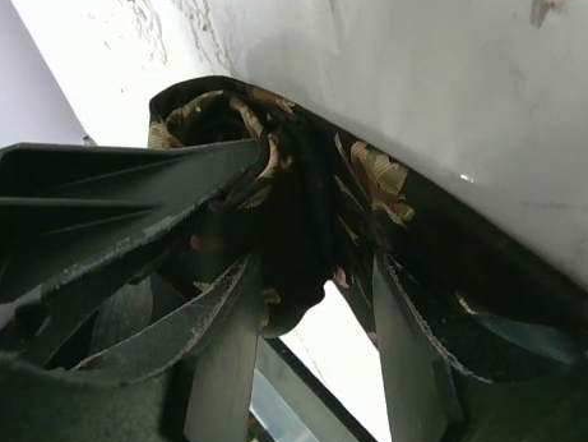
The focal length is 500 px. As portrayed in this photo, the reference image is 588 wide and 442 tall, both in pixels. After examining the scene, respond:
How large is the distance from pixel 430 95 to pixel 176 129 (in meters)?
0.100

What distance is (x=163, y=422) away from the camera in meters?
0.061

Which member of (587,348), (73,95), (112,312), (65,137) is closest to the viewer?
(587,348)

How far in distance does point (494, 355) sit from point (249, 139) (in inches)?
4.34

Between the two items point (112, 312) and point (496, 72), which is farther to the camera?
point (112, 312)

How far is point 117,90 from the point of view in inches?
14.50

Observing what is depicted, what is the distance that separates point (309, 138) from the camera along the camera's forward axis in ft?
0.502

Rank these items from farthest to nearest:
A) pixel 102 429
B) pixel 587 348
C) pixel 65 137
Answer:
pixel 65 137 > pixel 587 348 > pixel 102 429

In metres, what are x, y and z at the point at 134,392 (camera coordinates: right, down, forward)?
(-0.016, 0.017, 0.052)

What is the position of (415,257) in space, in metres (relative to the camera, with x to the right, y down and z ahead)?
(0.034, 0.010, 0.138)

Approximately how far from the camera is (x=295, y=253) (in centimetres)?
16.7

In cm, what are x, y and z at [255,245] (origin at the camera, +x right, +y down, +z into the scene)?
(-1.1, 0.7, 15.4)

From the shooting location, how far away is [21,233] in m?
0.149

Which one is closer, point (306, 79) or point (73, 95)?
point (306, 79)

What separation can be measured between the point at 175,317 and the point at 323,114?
0.255ft

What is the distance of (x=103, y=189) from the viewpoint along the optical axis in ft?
0.520

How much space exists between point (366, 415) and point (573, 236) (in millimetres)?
247

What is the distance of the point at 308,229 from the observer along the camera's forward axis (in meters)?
0.169

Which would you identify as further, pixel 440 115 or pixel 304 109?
pixel 304 109

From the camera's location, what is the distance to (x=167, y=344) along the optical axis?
85mm

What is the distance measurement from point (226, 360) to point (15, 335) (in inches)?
2.15

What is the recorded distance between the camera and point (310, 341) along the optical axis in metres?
0.321

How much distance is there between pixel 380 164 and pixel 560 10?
0.211 feet
